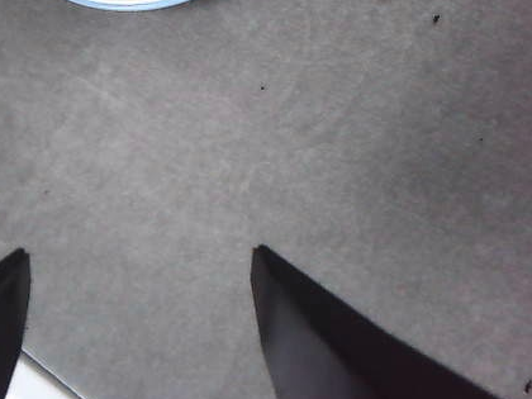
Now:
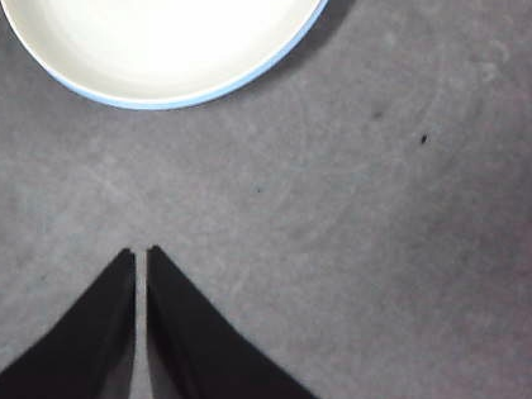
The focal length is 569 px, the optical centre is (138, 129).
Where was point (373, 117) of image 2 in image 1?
[381, 0]
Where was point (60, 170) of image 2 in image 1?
[54, 83]
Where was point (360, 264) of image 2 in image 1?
[370, 154]
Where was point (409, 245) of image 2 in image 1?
[421, 130]
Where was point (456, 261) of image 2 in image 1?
[471, 143]
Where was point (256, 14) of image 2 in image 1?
out of view
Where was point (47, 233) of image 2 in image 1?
[47, 149]
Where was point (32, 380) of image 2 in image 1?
on the gripper
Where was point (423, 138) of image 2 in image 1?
[435, 18]
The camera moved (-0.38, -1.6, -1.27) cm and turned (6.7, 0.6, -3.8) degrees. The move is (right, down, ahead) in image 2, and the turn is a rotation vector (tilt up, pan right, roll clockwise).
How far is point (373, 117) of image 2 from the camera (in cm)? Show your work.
Same point in image 1: (381, 0)
Lens distortion: small
With the camera's turn undone = (381, 0) rotated by (-6.7, -0.6, 3.8) degrees = (375, 85)
Parallax in y = 85 - 117 = -32 px
Pixels from centre = 85 - 129 = -44 px
Depth = (focal length × move down - pixels from centre × move ahead) / parallax = (569 × (-1.6) - (-44) × (-1.27)) / (-32) = (-910.4 - 55.88) / (-32) = -966.28 / (-32) = 30.2 cm
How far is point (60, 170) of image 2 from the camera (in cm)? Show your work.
Same point in image 1: (54, 83)
Lens distortion: small
With the camera's turn undone = (54, 83) rotated by (-6.7, -0.6, 3.8) degrees = (49, 144)
Parallax in y = 144 - 170 = -26 px
Pixels from centre = 144 - 129 = 15 px
Depth = (focal length × move down - pixels from centre × move ahead) / parallax = (569 × (-1.6) - 15 × (-1.27)) / (-26) = (-910.4 - (-19.05)) / (-26) = -891.35 / (-26) = 34.3 cm
